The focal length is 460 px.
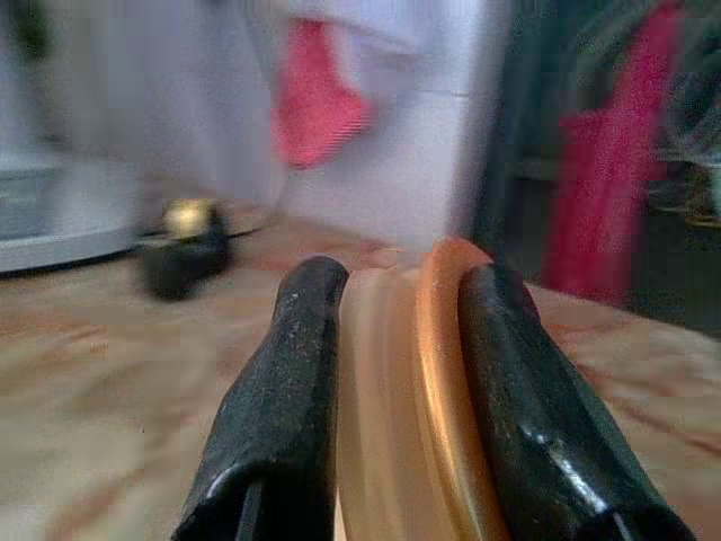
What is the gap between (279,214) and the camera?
598mm

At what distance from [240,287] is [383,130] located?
30.5cm

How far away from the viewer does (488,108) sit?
599 millimetres

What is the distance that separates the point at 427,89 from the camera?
0.575m

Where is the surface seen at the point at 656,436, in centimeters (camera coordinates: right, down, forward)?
(19.2, 10.9, 30.0)

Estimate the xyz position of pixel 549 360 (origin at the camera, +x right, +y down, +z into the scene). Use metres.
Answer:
(0.027, 0.013, 0.066)

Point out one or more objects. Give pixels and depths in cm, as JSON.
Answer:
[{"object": "orange disc", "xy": [404, 407], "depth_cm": 7.6}]

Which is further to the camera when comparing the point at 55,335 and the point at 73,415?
the point at 55,335

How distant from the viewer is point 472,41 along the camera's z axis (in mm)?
537

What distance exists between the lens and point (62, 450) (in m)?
0.267

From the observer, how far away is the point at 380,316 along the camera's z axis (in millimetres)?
89

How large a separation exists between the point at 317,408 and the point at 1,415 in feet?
1.070

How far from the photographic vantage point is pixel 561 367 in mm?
65

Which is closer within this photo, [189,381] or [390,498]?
[390,498]

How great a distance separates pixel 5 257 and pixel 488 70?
1.821 ft

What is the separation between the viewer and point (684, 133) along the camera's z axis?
0.513m

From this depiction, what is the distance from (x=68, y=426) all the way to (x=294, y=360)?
29.0 centimetres

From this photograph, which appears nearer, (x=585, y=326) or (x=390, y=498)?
(x=390, y=498)
